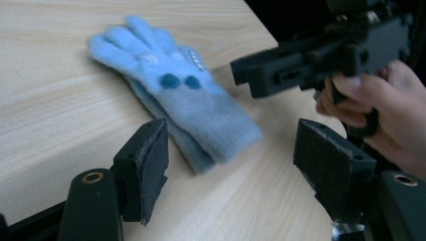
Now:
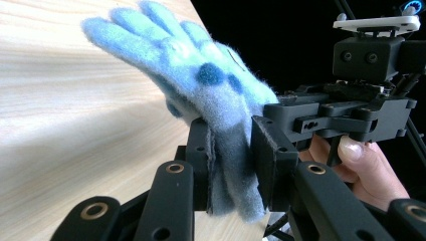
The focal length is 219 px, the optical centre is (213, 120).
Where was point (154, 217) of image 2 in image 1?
on the gripper
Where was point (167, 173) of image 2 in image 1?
on the gripper
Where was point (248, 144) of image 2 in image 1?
moved
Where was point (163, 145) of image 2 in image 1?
hidden
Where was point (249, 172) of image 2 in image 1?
moved
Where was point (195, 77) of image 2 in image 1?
moved
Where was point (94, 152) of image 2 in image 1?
[74, 92]
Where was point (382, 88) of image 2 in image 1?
moved
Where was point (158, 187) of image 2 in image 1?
on the gripper
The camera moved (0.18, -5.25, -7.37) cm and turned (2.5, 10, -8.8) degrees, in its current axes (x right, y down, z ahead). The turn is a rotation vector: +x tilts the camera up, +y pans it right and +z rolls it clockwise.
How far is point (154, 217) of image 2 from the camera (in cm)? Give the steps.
In image 1: it moves with the camera, so can't triangulate
Depth ~ 4.3 cm
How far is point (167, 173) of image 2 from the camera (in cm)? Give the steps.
In image 1: it moves with the camera, so can't triangulate
Depth ~ 5.7 cm
